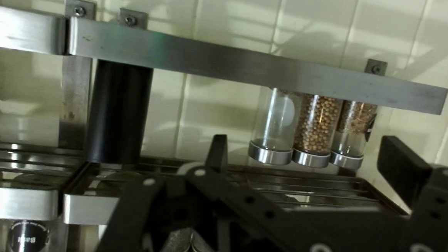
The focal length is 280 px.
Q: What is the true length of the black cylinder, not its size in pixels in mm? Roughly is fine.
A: 71 mm
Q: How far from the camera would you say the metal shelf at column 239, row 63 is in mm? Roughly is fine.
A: 211 mm
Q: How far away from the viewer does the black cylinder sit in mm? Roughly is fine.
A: 203 mm
